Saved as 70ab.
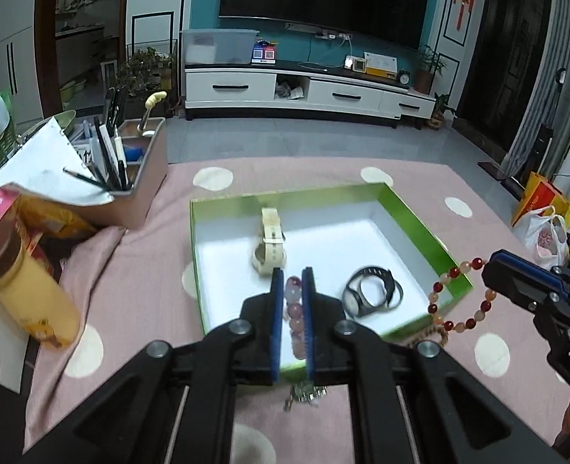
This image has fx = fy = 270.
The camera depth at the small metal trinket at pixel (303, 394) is 21.7cm.
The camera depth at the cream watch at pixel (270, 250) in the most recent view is 28.5cm.
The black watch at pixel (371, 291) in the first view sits 31.9cm from the camera.
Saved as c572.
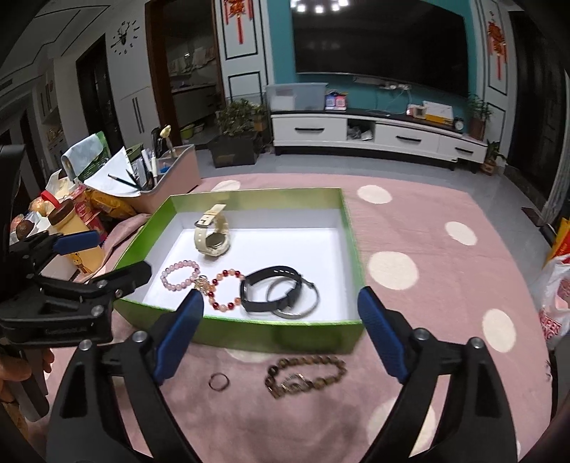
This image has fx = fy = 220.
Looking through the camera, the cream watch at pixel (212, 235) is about 32.7cm away.
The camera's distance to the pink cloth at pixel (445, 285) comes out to 23.1cm.
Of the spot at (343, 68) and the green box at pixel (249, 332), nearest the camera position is the green box at pixel (249, 332).
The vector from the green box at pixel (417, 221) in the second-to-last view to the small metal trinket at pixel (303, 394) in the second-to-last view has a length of 24.8cm.
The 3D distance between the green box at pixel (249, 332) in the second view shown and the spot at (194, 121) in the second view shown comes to 352.2cm.
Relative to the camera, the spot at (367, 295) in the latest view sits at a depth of 10.2cm.
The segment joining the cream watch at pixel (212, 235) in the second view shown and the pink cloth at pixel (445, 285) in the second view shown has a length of 35.1cm.
